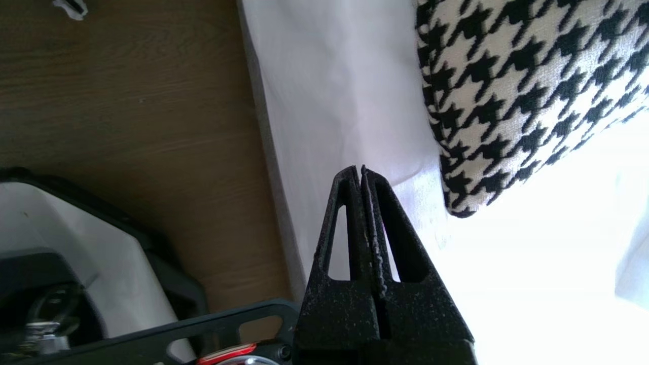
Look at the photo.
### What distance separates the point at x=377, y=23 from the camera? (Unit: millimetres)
234

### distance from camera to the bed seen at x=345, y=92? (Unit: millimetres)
253

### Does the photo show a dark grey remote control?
No.

